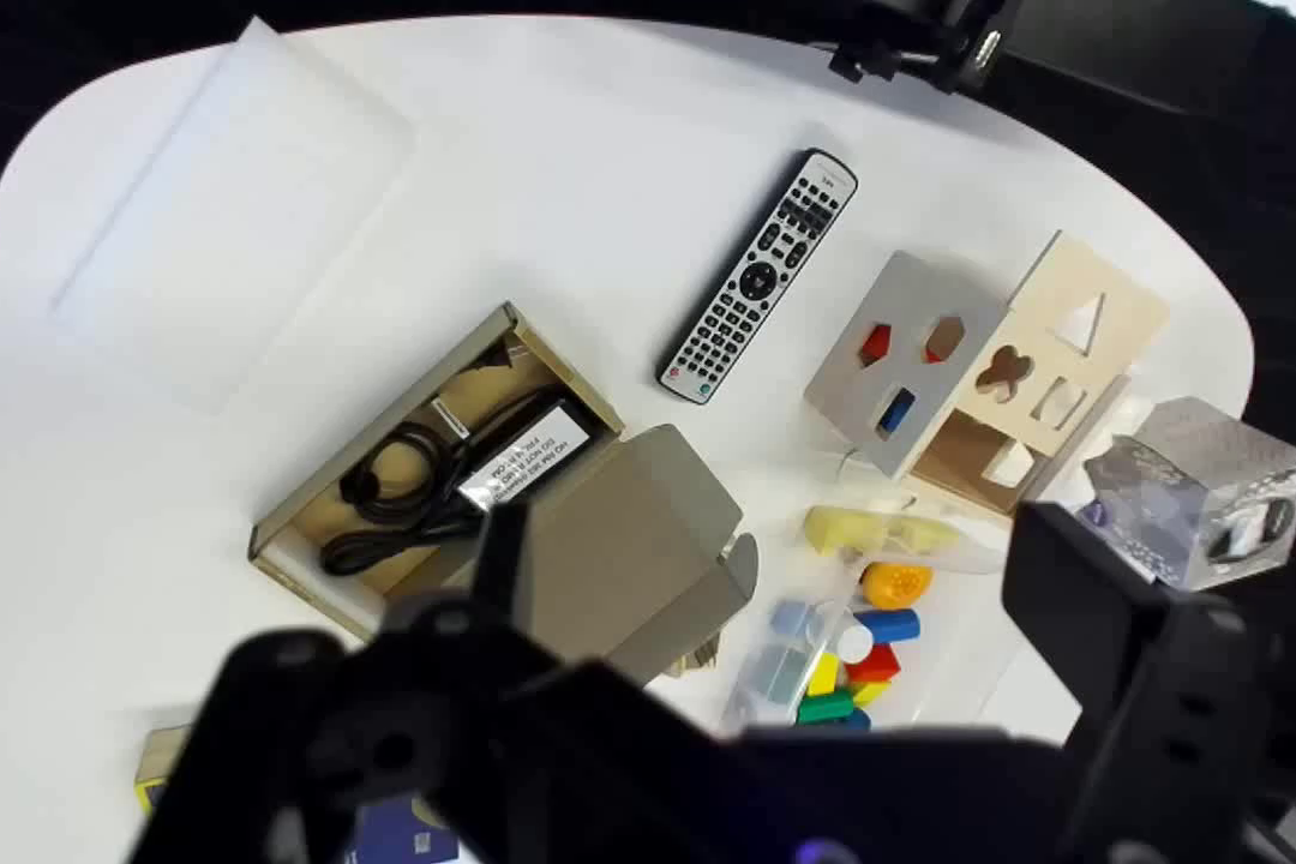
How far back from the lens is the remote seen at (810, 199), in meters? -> 0.633
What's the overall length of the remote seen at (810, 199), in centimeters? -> 20.4
